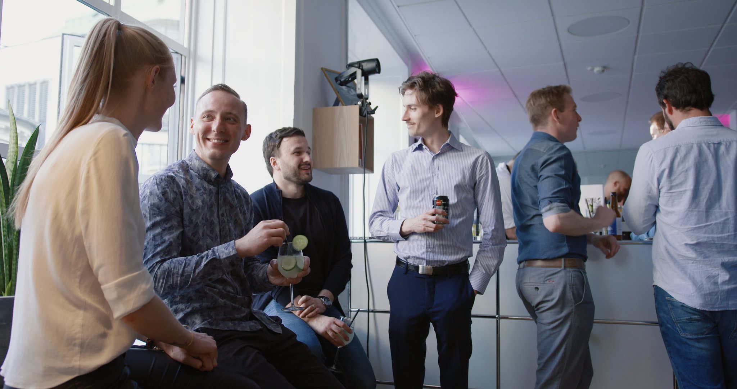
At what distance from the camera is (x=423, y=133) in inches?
82.7

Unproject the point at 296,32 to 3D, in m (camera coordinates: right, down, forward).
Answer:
(-0.43, -0.96, 2.88)

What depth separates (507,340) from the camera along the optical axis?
98.5 inches

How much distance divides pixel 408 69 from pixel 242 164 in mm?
3177

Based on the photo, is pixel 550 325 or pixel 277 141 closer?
pixel 550 325

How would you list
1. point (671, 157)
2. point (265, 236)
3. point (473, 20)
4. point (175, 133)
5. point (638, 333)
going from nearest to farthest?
1. point (265, 236)
2. point (671, 157)
3. point (638, 333)
4. point (175, 133)
5. point (473, 20)

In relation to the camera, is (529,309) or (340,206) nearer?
(529,309)

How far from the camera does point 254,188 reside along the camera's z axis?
2900 millimetres

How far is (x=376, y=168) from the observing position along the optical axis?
602 cm

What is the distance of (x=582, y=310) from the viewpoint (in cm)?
190

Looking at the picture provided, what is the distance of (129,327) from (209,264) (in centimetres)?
39

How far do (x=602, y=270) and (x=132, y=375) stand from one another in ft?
6.99

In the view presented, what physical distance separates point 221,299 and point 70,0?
1.61 m

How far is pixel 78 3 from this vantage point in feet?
7.08

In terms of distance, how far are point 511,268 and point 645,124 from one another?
24.3 ft

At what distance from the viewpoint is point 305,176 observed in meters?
2.33

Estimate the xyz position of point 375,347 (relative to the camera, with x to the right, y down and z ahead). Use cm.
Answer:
(4, 84, 266)

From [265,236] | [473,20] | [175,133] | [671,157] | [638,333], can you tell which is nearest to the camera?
[265,236]

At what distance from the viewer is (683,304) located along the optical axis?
1.75 meters

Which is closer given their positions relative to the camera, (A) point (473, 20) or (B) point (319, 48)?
(B) point (319, 48)

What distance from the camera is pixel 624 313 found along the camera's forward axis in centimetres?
238

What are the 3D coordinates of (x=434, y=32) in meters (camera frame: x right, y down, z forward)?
(0.65, -1.62, 4.84)

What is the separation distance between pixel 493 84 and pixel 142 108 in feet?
19.4
